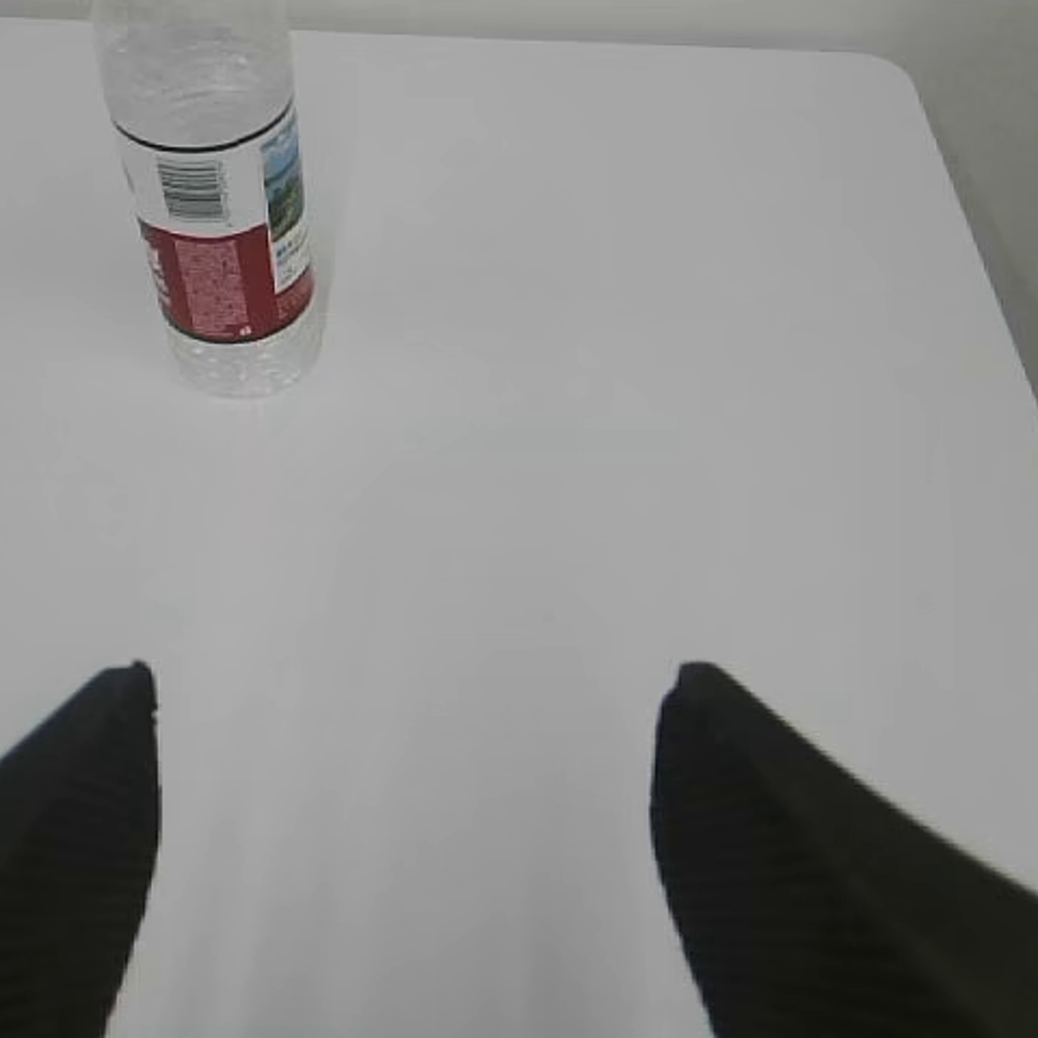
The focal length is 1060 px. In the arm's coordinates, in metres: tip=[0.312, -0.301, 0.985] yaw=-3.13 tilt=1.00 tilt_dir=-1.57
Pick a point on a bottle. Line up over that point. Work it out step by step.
Bottle: at (215, 206)
Spot straight below the gripper: (375, 975)
Gap right in the picture ≈ -0.056 m
Gap up in the picture ≈ 0.230 m
Picture right, in the arm's axes = (cos(yaw), sin(yaw)) = (cos(-3.13), sin(-3.13)) = (-1.000, -0.012)
Picture up, in the arm's axes = (-sin(yaw), cos(yaw)) = (0.012, -1.000)
Move = gap right · picture right + gap up · picture up = -0.056 · (-1.000, -0.012) + 0.230 · (0.012, -1.000) = (0.059, -0.229) m
Goal = tip + move = (0.312, -0.301) + (0.059, -0.229) = (0.371, -0.530) m
Length of the move = √(0.059² + (-0.229)²) = 0.236 m
Already lined up (within 0.02 m)? 0.236 ≥ 0.02, so no
